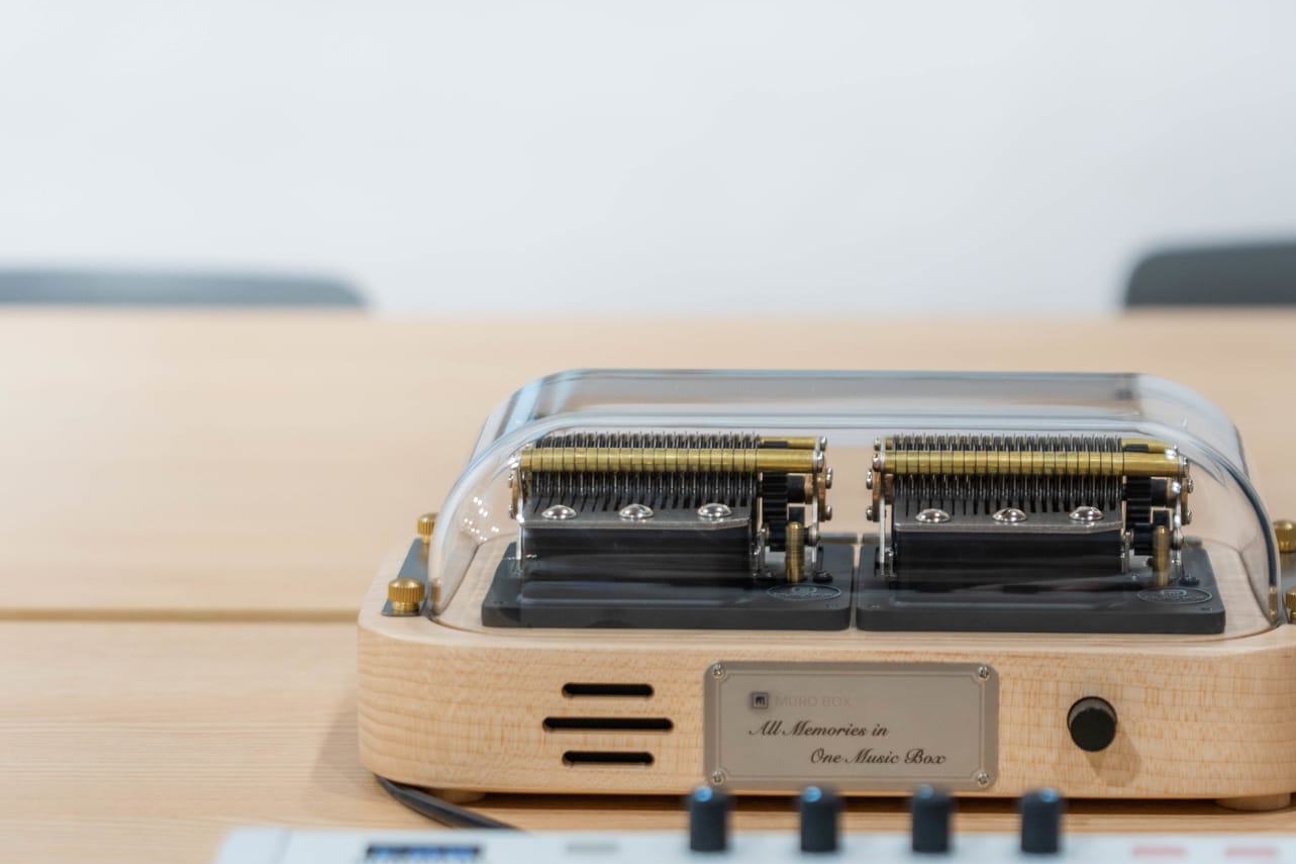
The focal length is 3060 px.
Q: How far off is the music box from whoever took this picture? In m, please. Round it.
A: 0.76
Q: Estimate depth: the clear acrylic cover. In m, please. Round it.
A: 0.83
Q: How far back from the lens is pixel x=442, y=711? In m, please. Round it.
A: 0.75
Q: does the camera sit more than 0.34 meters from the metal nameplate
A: yes
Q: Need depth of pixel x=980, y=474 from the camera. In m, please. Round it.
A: 0.77
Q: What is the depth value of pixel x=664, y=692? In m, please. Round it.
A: 0.75
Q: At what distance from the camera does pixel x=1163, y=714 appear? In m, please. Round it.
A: 0.75
